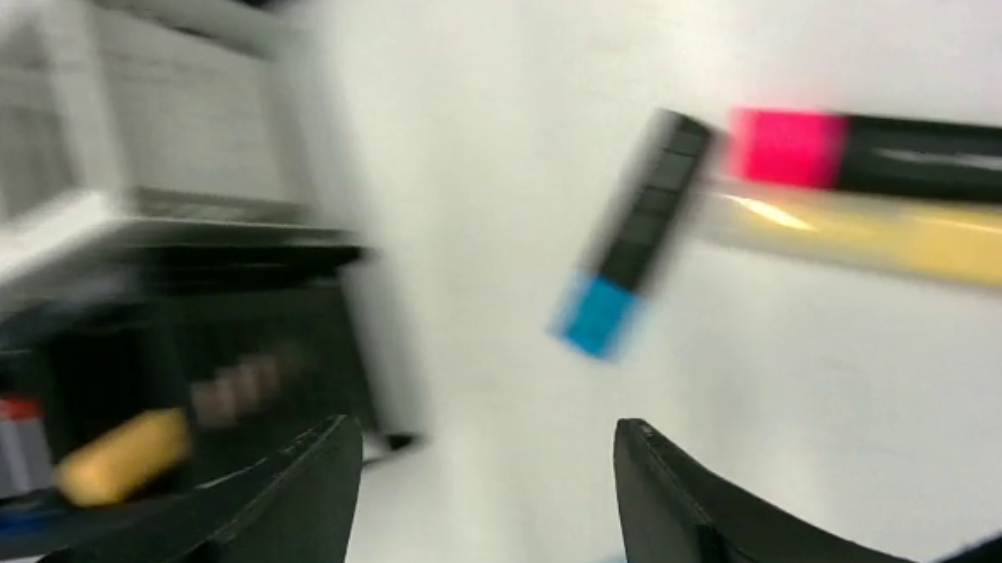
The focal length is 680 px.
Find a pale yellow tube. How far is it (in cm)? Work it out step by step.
Position in the image: (969, 246)
Endpoints: (871, 267), (881, 198)
Span in the image = sqrt((881 - 871)**2 + (267 - 198)**2) = 70 px
Actual span ~ 2.6 cm
Distance = focal length * actual span / span in the image = 680 * 2.6 / 70 = 25.3 cm
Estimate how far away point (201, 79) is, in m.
0.298
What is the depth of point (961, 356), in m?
0.249
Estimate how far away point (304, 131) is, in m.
0.359
